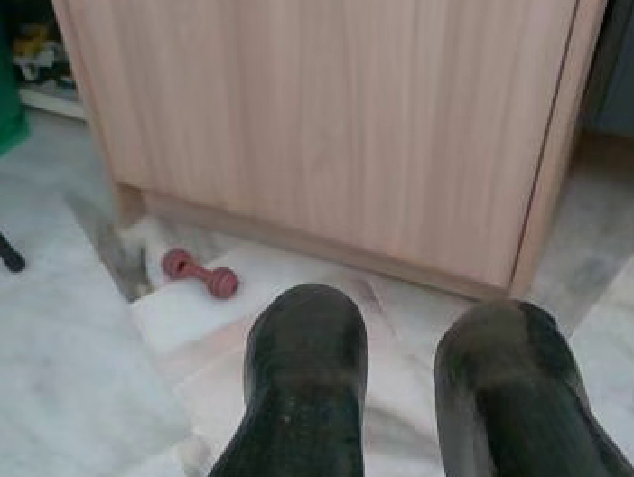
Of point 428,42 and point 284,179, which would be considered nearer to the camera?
point 428,42

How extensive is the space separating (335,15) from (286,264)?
14.98 inches

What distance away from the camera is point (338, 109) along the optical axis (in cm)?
77.3

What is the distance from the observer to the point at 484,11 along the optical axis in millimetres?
644

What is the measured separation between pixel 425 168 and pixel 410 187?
3.1 cm

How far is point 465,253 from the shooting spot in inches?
32.23

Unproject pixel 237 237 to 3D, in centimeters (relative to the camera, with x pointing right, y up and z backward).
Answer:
(-11.2, -0.1, -103.0)

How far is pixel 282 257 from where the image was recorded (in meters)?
1.000

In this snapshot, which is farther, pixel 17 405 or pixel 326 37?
pixel 17 405

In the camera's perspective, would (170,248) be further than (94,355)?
Yes

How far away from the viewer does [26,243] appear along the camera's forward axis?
1.037m

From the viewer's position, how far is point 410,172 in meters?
0.784

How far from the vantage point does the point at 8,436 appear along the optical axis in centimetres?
79.7

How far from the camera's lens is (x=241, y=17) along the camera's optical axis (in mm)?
753

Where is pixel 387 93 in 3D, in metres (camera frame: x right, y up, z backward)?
(0.070, 0.144, -0.737)

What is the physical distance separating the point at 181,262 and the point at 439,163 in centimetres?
38.1

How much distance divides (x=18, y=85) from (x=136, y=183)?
1.425 ft
